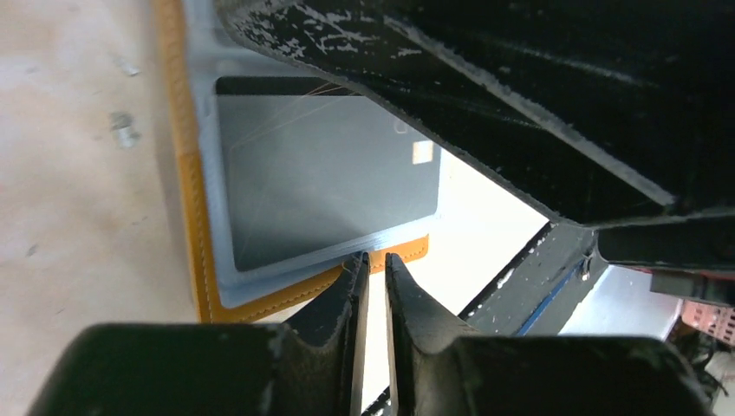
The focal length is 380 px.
Prompt: To back off from the silvery grey card @ (321,182), should the gripper slide right or left?
Response: Right

Prompt: In the image, does the card holder @ (192,217) appear to the left of the gripper? Write 1 for yes and 0 for no.
Response: 1

